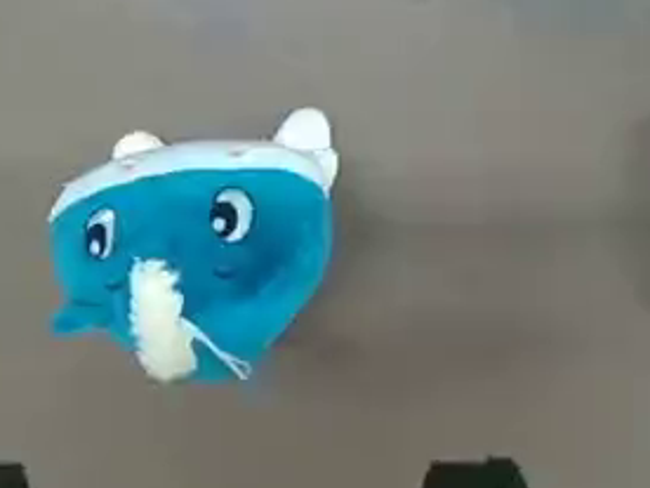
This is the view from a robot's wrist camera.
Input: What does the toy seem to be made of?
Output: It seems to be made of soft, plush fabric.
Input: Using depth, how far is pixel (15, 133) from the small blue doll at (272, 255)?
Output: approximately 24.2 centimetres
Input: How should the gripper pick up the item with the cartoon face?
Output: Close gently around its soft body, avoiding the thin white string so it doesn't snag.
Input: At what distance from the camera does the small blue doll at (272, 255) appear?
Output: approximately 41.4 centimetres
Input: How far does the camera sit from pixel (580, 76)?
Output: approximately 56.9 centimetres
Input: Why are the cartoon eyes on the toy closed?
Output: They aren't closed; both of the toy's cartoon eyes are open.
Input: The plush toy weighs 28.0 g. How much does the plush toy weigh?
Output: The plush toy weighs 28.0 g.
